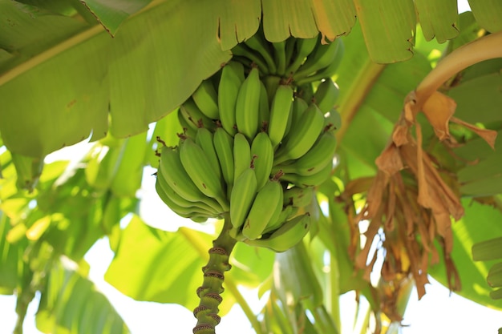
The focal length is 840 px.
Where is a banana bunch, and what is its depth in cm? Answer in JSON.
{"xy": [257, 141], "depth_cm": 156.7}
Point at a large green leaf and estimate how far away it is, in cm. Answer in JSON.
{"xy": [159, 265], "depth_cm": 247.8}
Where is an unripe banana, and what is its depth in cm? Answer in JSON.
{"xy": [248, 105], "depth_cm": 160.2}
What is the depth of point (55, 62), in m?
1.764
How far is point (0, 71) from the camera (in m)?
1.734
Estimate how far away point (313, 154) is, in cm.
165.5
